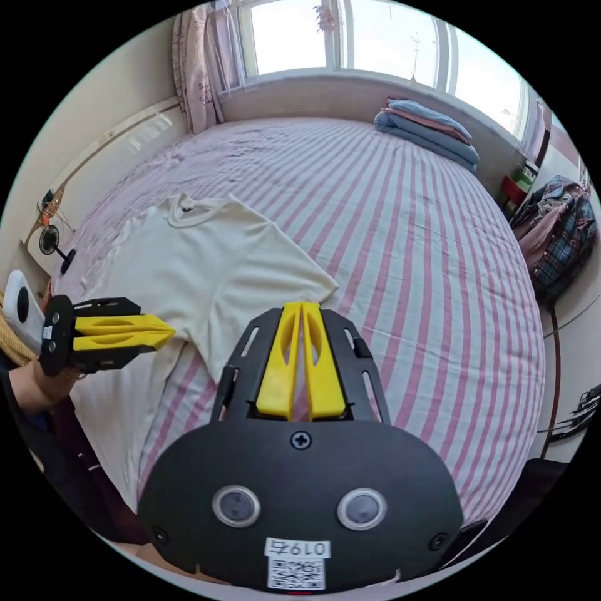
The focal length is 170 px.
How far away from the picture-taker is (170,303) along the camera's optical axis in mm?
273

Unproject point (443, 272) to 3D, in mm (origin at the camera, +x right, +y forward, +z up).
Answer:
(269, 267, 63)

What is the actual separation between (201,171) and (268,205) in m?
0.527

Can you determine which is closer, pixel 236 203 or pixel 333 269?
pixel 333 269

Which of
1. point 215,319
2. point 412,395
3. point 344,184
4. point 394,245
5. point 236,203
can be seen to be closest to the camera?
point 412,395

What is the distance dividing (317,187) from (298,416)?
1.619 feet

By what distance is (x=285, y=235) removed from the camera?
0.326 metres

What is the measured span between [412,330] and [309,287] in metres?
0.168

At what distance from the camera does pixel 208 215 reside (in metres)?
0.372

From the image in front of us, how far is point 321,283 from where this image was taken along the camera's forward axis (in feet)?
0.874

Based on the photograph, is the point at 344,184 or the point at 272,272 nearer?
the point at 272,272

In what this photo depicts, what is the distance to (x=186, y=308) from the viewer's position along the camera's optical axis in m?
0.261

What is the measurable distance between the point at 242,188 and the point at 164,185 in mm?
578

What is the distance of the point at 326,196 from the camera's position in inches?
15.04

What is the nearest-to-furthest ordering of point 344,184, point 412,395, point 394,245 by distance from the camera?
point 412,395 → point 394,245 → point 344,184

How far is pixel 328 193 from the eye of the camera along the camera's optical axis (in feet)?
1.269

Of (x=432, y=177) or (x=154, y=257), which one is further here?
(x=432, y=177)

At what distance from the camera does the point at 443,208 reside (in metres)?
0.357

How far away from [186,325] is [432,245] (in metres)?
0.487

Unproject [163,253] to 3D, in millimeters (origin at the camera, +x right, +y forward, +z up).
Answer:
(-342, 341, 128)

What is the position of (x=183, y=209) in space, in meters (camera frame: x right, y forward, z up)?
(-0.355, 0.407, 0.285)

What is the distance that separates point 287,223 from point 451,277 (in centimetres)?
34.5

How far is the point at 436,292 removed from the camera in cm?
25.0
